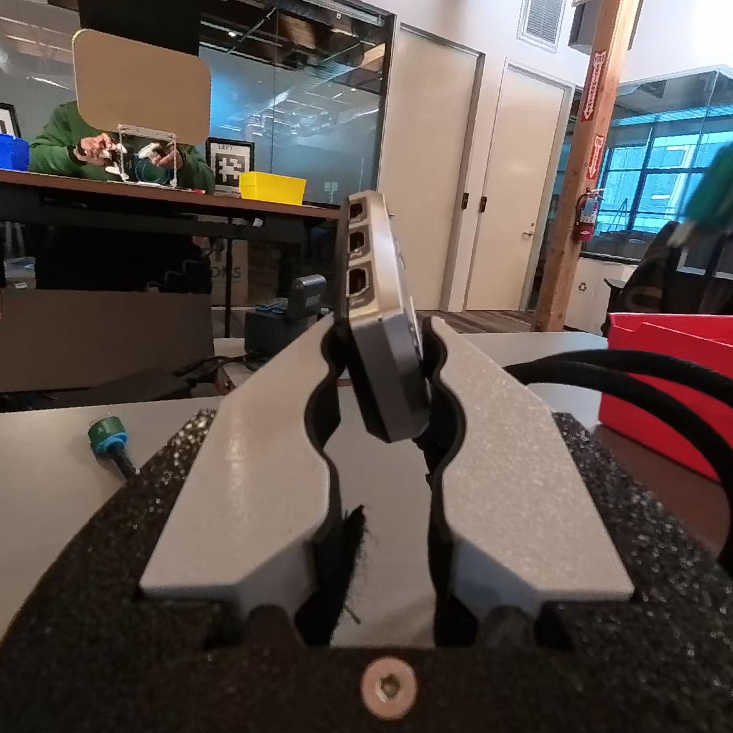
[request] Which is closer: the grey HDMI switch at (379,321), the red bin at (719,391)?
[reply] the grey HDMI switch
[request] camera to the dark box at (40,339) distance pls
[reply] 429 millimetres
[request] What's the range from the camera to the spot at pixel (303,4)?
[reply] 3480 millimetres
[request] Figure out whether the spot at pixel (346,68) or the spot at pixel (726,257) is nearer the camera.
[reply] the spot at pixel (726,257)
